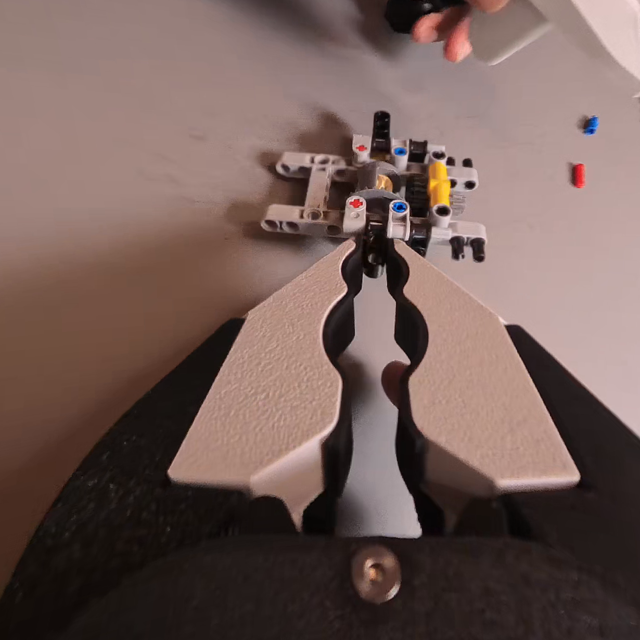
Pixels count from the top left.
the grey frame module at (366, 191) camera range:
6 in.
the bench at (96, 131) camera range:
7 in.
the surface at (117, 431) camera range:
3 in.
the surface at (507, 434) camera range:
3 in.
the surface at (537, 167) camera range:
8 in.
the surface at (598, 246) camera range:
8 in.
